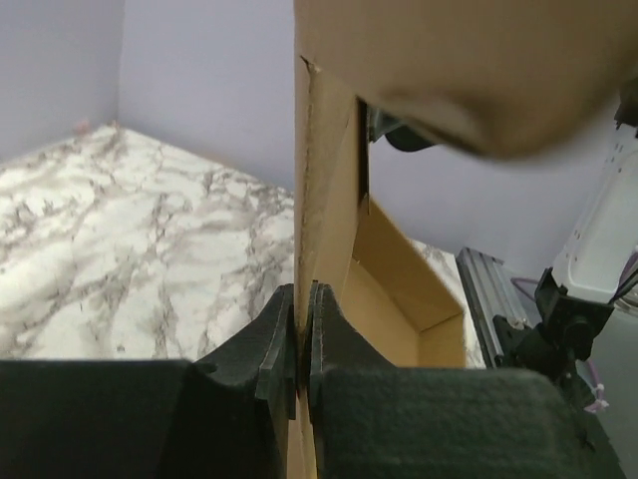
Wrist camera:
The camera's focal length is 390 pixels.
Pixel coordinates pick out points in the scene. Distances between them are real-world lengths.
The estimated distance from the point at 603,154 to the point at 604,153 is 0.002 m.
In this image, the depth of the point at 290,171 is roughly 0.772 m.
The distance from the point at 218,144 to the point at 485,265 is 0.585 m.
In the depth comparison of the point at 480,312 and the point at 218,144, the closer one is the point at 480,312.
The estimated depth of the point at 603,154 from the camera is 0.683 m.
